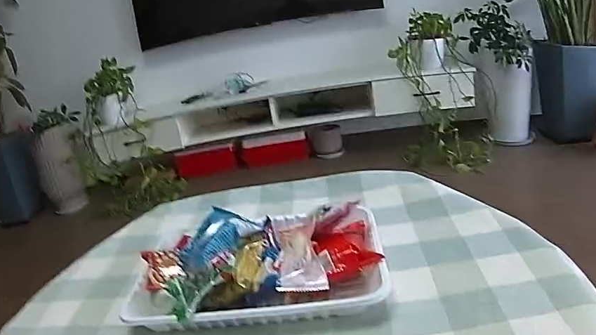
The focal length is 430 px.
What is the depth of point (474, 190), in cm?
165.7
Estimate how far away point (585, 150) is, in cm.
189.1
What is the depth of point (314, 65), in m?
2.120
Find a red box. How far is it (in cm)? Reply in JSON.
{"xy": [279, 147], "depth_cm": 209.8}
